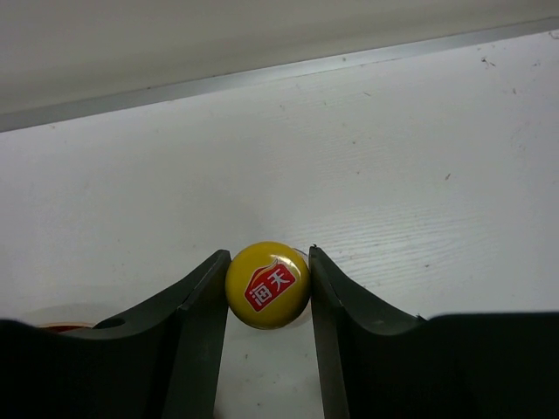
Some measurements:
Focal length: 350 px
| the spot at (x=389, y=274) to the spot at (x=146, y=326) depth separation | 0.244m |
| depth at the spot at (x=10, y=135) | 0.370m |
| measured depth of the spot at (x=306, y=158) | 0.347m |
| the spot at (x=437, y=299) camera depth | 0.307m |
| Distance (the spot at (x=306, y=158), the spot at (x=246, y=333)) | 0.177m |
